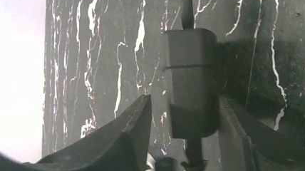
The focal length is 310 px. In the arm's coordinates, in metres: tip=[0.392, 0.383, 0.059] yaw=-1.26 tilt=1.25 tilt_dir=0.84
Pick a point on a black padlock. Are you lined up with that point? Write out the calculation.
Black padlock: at (191, 80)
Going straight down, the gripper lands at: (232, 96)
Gap right in the picture ≈ 0.014 m (measured in the arm's xy plane; from this camera angle, the point appears left of the landing spot)
Gap up in the picture ≈ 0.008 m
Picture right, in the arm's axes = (cos(yaw), sin(yaw)) = (cos(-1.26), sin(-1.26)) = (0.306, -0.952)
Picture up, in the arm's axes = (-sin(yaw), cos(yaw)) = (0.952, 0.306)
Move = gap right × picture right + gap up × picture up = 0.014 × (0.306, -0.952) + 0.008 × (0.952, 0.306) = (0.012, -0.011) m
Goal = tip + move = (0.392, 0.383) + (0.012, -0.011) = (0.404, 0.372) m
Distance to move = √(0.012² + (-0.011)²) = 0.016 m
Lined up (within 0.02 m)? 0.016 < 0.02, so yes
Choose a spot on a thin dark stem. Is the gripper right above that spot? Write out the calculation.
Thin dark stem: at (194, 161)
Going straight down, the gripper lands at: (232, 96)
Gap right in the picture ≈ 0.009 m (measured in the arm's xy plane; from this camera angle, the point appears left of the landing spot)
Gap up in the picture ≈ -0.029 m
Picture right, in the arm's axes = (cos(yaw), sin(yaw)) = (cos(-1.26), sin(-1.26)) = (0.306, -0.952)
Picture up, in the arm's axes = (-sin(yaw), cos(yaw)) = (0.952, 0.306)
Move = gap right × picture right + gap up × picture up = 0.009 × (0.306, -0.952) + (-0.029) × (0.952, 0.306) = (-0.025, -0.017) m
Goal = tip + move = (0.392, 0.383) + (-0.025, -0.017) = (0.367, 0.366) m
Distance to move = √((-0.025)² + (-0.017)²) = 0.030 m
Lined up (within 0.02 m)? 0.030 ≥ 0.02, so no
